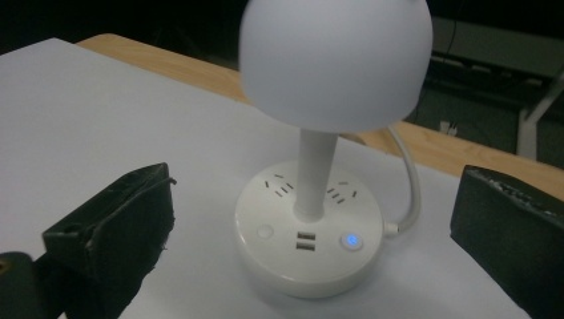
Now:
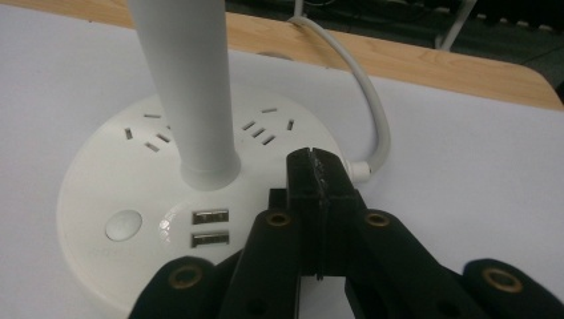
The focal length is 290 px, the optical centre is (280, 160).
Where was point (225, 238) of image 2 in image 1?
[312, 248]
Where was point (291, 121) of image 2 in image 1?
[355, 192]
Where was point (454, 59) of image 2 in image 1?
[496, 155]
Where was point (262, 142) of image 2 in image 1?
[337, 202]
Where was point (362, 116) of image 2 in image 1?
[404, 192]
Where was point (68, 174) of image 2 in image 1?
[239, 201]
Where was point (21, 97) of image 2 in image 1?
[201, 148]
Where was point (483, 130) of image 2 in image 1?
hidden
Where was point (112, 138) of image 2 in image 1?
[258, 186]
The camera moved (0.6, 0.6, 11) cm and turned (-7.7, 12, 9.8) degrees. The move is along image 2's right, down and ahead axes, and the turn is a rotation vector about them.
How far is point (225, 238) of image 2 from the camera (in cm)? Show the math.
In image 1: (312, 248)
Lens distortion: small
With the camera's turn undone = (312, 248) rotated by (7.7, -12, -9.8) degrees = (262, 205)
Disparity in x = 262 - 225 = 37 px
Pixels from centre = 262 - 280 = -18 px
Depth = (focal length * move right - pixels from centre * move ahead) / disparity = (290 * 0.6 - (-18) * 11) / 37 = (174 - (-198)) / 37 = 372 / 37 = 10.1 cm
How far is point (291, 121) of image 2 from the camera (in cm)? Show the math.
In image 1: (355, 192)
Lens distortion: small
With the camera's turn undone = (355, 192) rotated by (7.7, -12, -9.8) degrees = (294, 145)
Disparity in y = 145 - 121 = 24 px
Pixels from centre = 145 - 160 = -15 px
Depth = (focal length * move down - pixels from centre * move ahead) / disparity = (290 * 0.6 - (-15) * 11) / 24 = (174 - (-165)) / 24 = 339 / 24 = 14.1 cm
